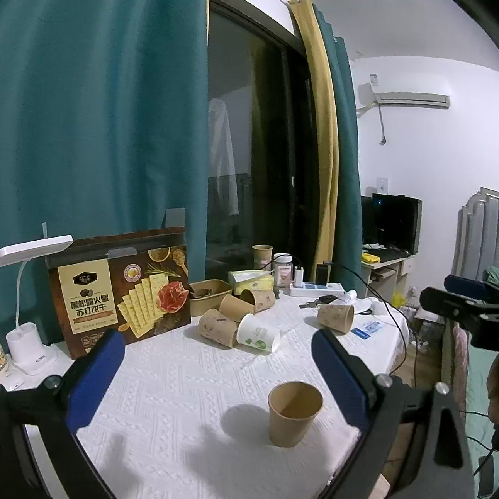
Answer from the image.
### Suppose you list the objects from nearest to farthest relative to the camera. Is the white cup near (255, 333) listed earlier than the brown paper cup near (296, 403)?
No.

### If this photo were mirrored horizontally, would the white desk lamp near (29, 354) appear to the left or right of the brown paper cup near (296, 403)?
Right.

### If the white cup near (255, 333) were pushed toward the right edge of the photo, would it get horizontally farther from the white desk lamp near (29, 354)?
Yes.

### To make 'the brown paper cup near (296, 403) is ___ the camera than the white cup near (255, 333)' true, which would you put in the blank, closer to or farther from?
Closer to.

